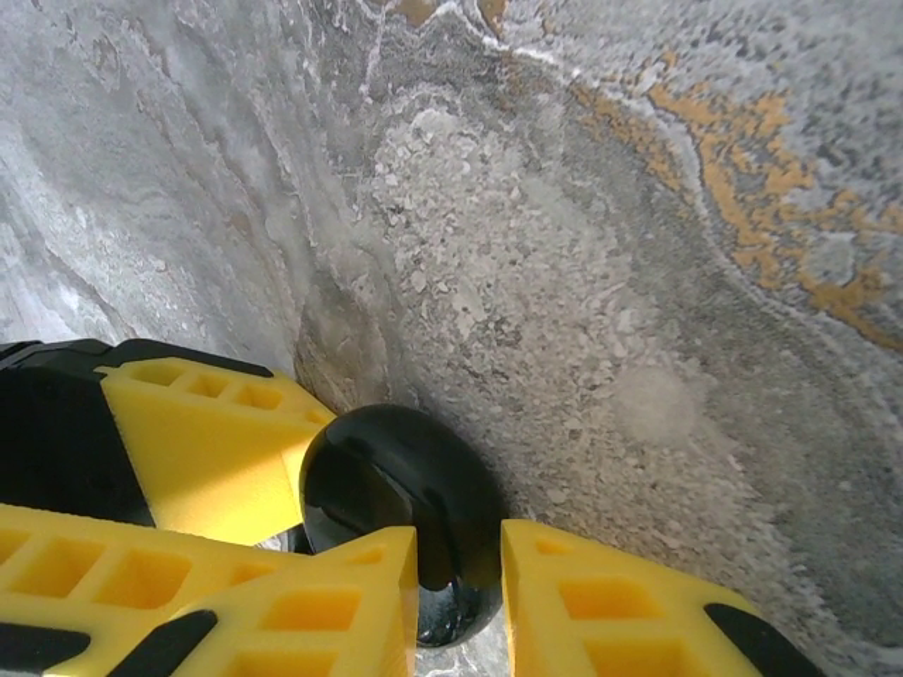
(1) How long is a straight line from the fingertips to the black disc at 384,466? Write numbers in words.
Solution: two centimetres
